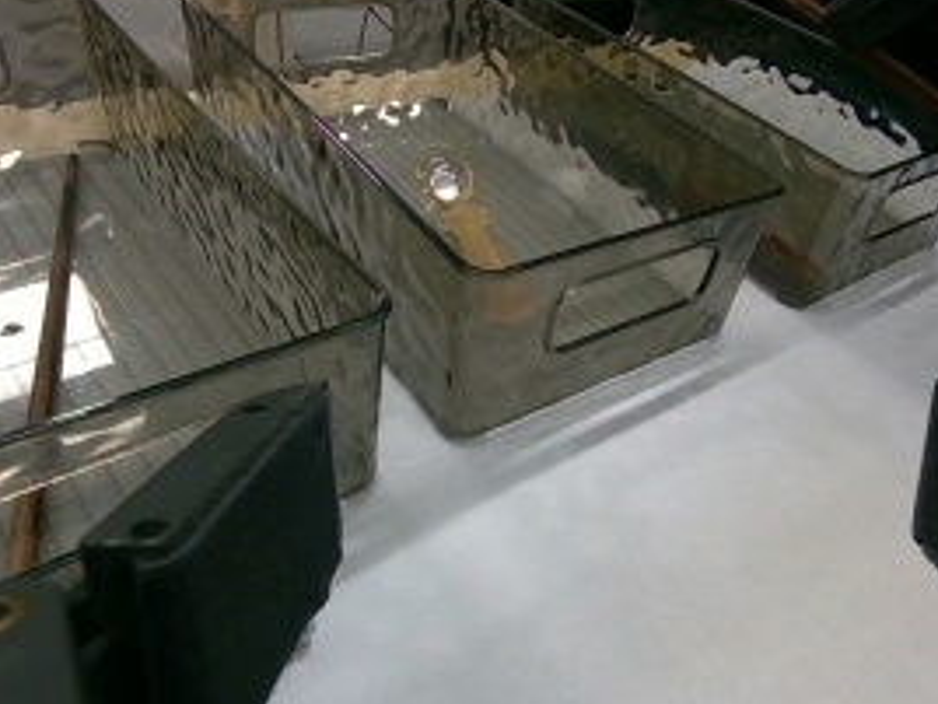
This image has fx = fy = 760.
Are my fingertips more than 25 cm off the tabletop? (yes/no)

no

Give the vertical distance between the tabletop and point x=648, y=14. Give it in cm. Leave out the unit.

4.3

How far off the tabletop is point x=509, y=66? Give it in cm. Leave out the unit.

5.1

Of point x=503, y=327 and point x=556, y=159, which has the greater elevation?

point x=503, y=327

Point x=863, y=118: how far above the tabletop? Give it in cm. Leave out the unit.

4.5

